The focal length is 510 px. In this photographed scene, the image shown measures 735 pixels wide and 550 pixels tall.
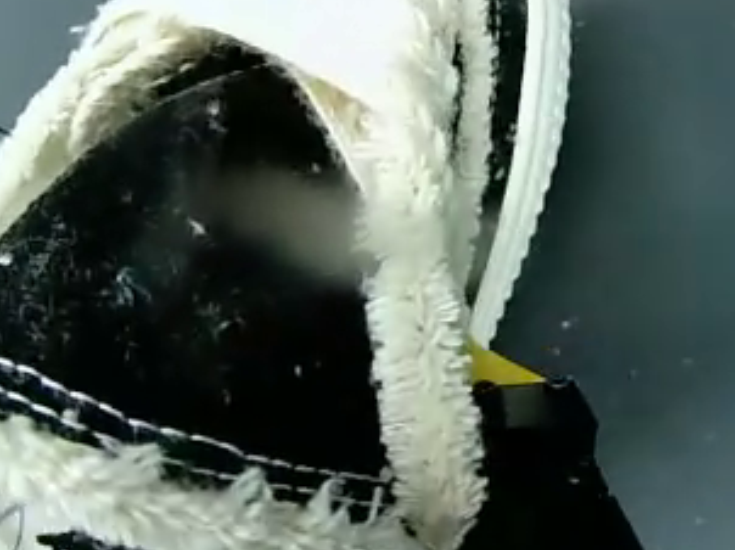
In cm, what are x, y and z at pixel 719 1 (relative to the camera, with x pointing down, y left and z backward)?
(-9.5, -13.1, -13.8)

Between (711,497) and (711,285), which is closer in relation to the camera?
(711,285)

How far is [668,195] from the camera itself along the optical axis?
167mm

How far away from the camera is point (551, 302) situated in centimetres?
18.8

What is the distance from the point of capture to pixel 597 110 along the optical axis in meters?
0.16

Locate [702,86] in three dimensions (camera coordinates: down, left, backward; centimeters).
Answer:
(-6.4, -12.3, -15.1)

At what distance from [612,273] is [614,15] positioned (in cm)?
9.7

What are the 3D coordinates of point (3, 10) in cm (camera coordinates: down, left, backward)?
(-11.7, 19.3, -19.0)

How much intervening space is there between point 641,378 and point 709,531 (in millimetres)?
134

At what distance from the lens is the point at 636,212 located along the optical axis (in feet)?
0.56

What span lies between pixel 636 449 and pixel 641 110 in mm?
151

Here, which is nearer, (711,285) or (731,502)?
(711,285)

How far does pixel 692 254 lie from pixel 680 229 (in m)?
0.01

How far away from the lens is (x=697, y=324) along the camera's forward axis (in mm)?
181

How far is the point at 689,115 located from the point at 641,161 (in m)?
0.03

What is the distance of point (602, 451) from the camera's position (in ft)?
0.68

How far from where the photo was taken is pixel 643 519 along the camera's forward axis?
0.22m

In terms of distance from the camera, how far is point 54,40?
189 millimetres

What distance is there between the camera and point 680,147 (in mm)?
160

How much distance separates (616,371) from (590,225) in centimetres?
6.5
